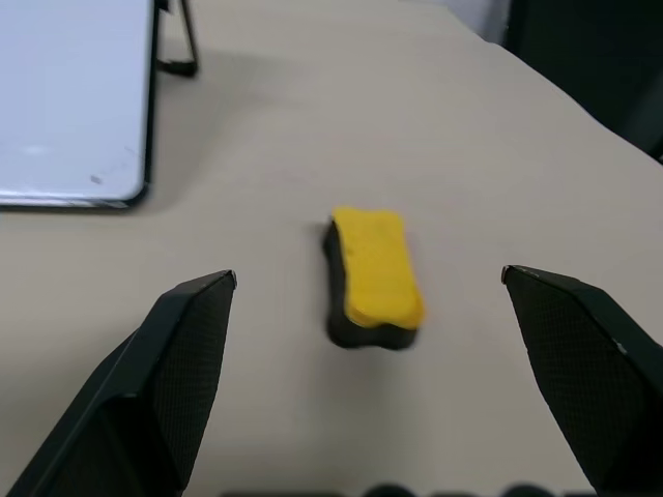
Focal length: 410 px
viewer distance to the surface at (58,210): 7 inches
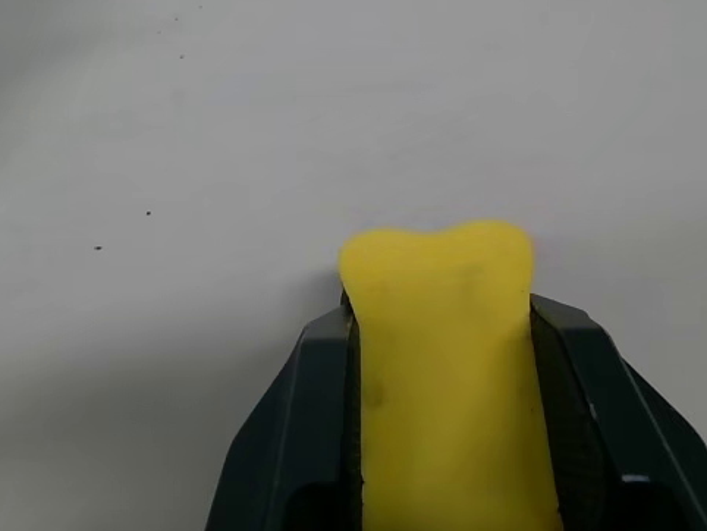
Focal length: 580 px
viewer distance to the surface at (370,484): 3 inches
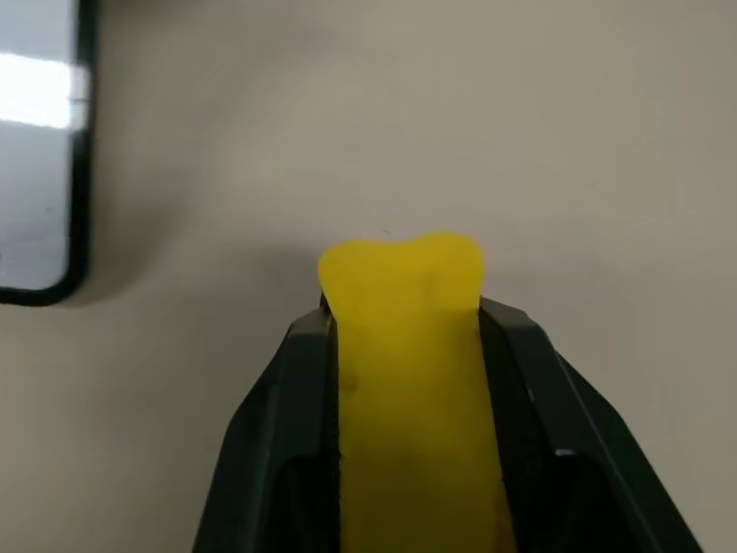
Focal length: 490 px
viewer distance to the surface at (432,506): 3 inches
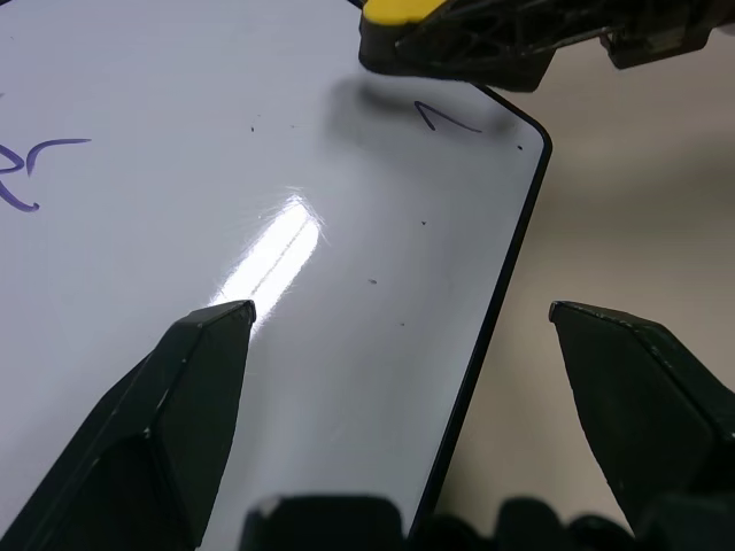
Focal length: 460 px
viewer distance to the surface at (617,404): 3 inches
